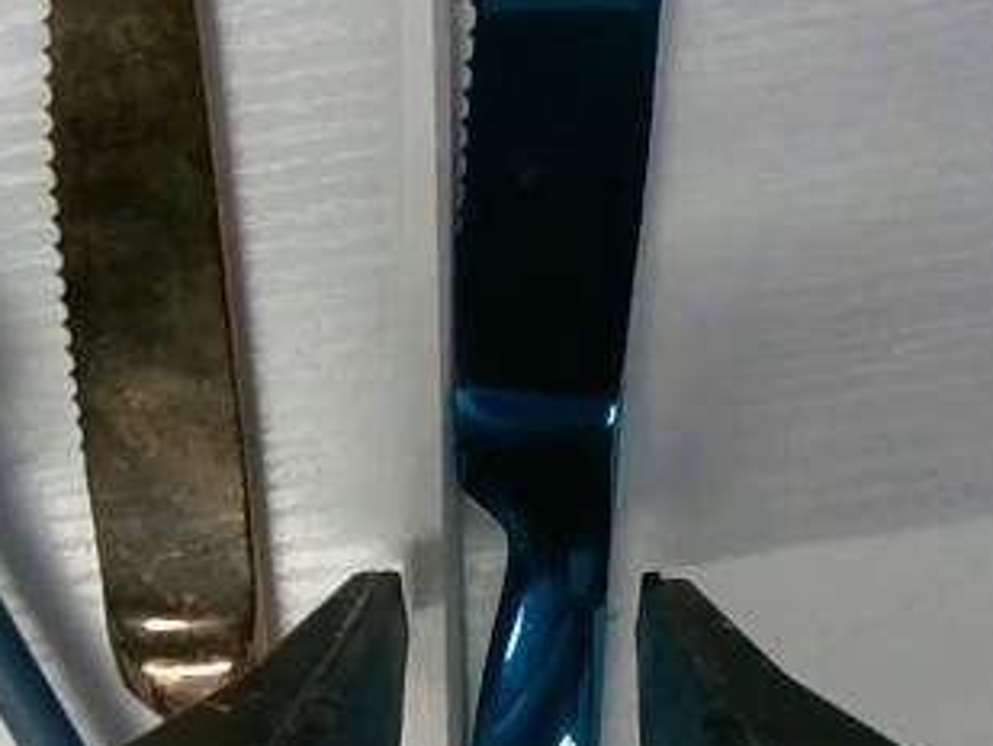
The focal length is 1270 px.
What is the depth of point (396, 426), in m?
0.150
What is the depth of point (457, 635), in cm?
16.3
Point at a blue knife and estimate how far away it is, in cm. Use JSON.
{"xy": [551, 143], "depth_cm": 13.5}
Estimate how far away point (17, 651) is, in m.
0.155
